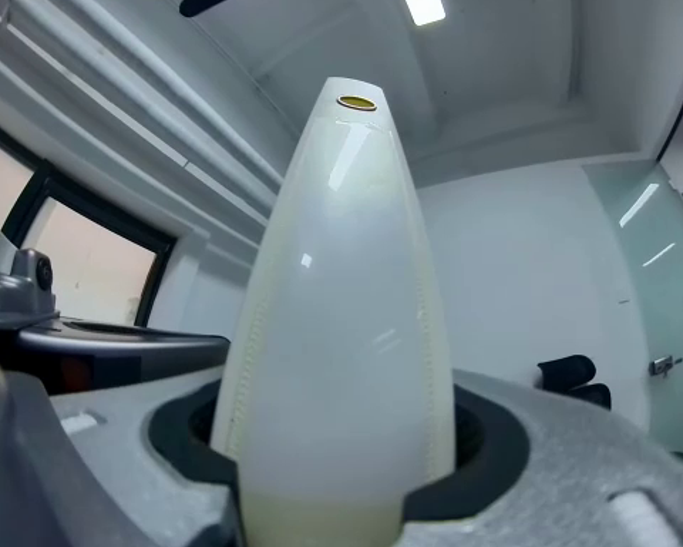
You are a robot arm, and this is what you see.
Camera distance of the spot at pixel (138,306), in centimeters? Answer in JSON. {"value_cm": 101.1}
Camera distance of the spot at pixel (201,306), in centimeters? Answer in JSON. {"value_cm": 116.1}
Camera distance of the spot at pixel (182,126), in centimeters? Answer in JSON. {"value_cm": 72.6}
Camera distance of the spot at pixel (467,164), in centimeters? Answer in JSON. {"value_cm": 176.5}
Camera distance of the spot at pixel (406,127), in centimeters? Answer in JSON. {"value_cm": 203.6}
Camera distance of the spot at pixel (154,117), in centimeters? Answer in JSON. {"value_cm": 62.1}
